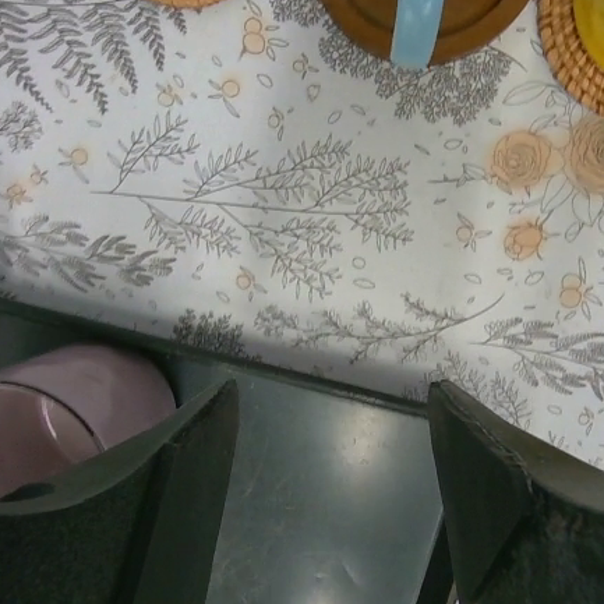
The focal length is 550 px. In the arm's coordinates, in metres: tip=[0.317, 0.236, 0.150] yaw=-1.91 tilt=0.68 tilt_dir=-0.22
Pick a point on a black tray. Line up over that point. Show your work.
Black tray: pixel (332, 564)
Going straight down, the gripper lands at: (362, 308)
Gap right in the image ~ -0.017 m
Gap up in the image ~ -0.156 m
Image right, in the arm's axes = (cos(yaw), sin(yaw)) = (cos(-1.91), sin(-1.91)) = (-0.333, -0.943)
Image up, in the arm's axes = (-sin(yaw), cos(yaw)) = (0.943, -0.333)
Move = gap right * image right + gap up * image up = -0.017 * (-0.333, -0.943) + (-0.156) * (0.943, -0.333) = (-0.141, 0.068) m
Target = tip + move = (0.317, 0.236) + (-0.141, 0.068) = (0.176, 0.304) m
Length of the move = sqrt((-0.141)**2 + 0.068**2) = 0.157 m
Lined up before the move (within 0.02 m)? 0.157 >= 0.02, so no
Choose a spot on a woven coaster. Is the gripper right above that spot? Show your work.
Woven coaster: pixel (583, 78)
Going straight down, the gripper lands at: (362, 308)
Gap right in the image ~ 0.102 m
Gap up in the image ~ 0.110 m
Image right, in the arm's axes = (cos(yaw), sin(yaw)) = (cos(-1.91), sin(-1.91)) = (-0.333, -0.943)
Image up, in the arm's axes = (-sin(yaw), cos(yaw)) = (0.943, -0.333)
Move = gap right * image right + gap up * image up = 0.102 * (-0.333, -0.943) + 0.110 * (0.943, -0.333) = (0.070, -0.133) m
Target = tip + move = (0.317, 0.236) + (0.070, -0.133) = (0.387, 0.103) m
Length of the move = sqrt(0.070**2 + (-0.133)**2) = 0.150 m
Lined up (within 0.02 m)? 0.150 >= 0.02, so no
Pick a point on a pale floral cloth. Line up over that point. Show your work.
Pale floral cloth: pixel (216, 179)
Going straight down, the gripper lands at: (362, 308)
Gap right in the image ~ -0.075 m
Gap up in the image ~ 0.067 m
Image right, in the arm's axes = (cos(yaw), sin(yaw)) = (cos(-1.91), sin(-1.91)) = (-0.333, -0.943)
Image up, in the arm's axes = (-sin(yaw), cos(yaw)) = (0.943, -0.333)
Move = gap right * image right + gap up * image up = -0.075 * (-0.333, -0.943) + 0.067 * (0.943, -0.333) = (0.088, 0.048) m
Target = tip + move = (0.317, 0.236) + (0.088, 0.048) = (0.405, 0.284) m
Length of the move = sqrt(0.088**2 + 0.048**2) = 0.100 m
Lined up before the move (within 0.02 m)? 0.100 >= 0.02, so no
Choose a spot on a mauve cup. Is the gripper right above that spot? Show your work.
Mauve cup: pixel (41, 416)
Going straight down, the gripper lands at: (362, 308)
Gap right in the image ~ -0.182 m
Gap up in the image ~ -0.062 m
Image right, in the arm's axes = (cos(yaw), sin(yaw)) = (cos(-1.91), sin(-1.91)) = (-0.333, -0.943)
Image up, in the arm's axes = (-sin(yaw), cos(yaw)) = (0.943, -0.333)
Move = gap right * image right + gap up * image up = -0.182 * (-0.333, -0.943) + (-0.062) * (0.943, -0.333) = (0.002, 0.192) m
Target = tip + move = (0.317, 0.236) + (0.002, 0.192) = (0.319, 0.428) m
Length of the move = sqrt(0.002**2 + 0.192**2) = 0.192 m
Lined up (within 0.02 m)? 0.192 >= 0.02, so no
